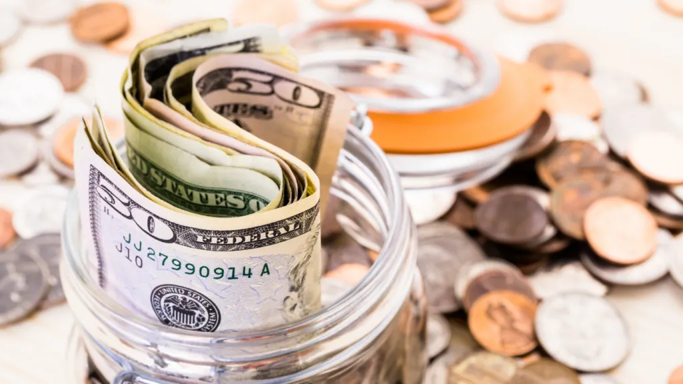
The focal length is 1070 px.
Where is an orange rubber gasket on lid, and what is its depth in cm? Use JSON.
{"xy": [468, 117], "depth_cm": 33.2}
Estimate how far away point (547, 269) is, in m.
0.329
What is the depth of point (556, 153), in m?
0.353
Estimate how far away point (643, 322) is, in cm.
31.4
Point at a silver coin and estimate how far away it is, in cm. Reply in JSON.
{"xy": [443, 263], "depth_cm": 32.2}
